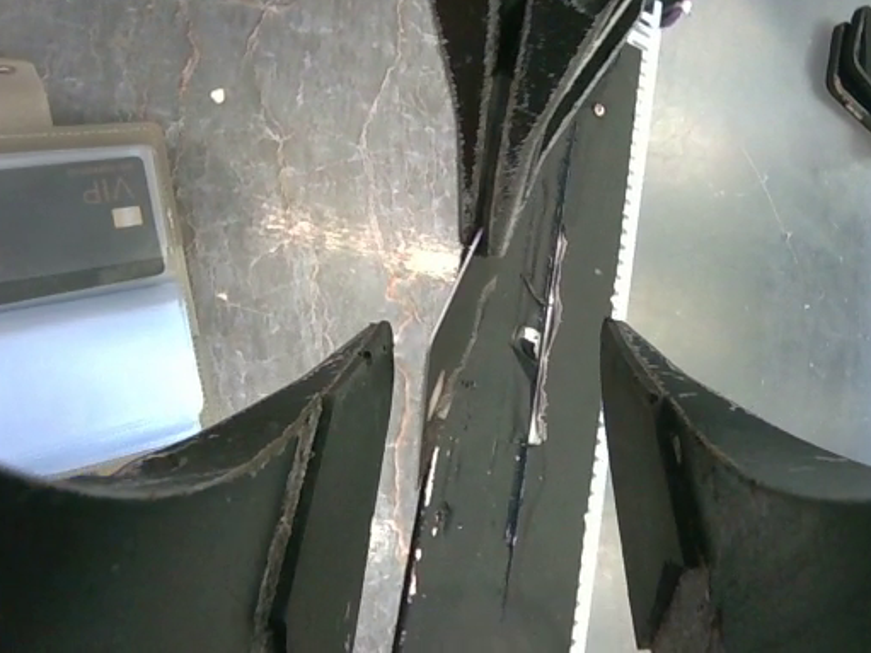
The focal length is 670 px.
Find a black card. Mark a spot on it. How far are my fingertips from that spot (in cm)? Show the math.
Where the fingertips would meet: at (493, 334), depth ≈ 14.9 cm
Black card: at (43, 231), depth ≈ 27.4 cm
Forward = object depth − fingertip depth = 27.4 − 14.9 = 12.5 cm
Right of the fingertips ≈ -18.9 cm
Down from the fingertips ≈ -2.6 cm
Distance = √(forward² + right² + down²) = √(12.5² + (-18.9)² + (-2.6)²) = 22.8 cm
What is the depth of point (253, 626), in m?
0.07
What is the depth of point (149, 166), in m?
0.30
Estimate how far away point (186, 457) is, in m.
0.07
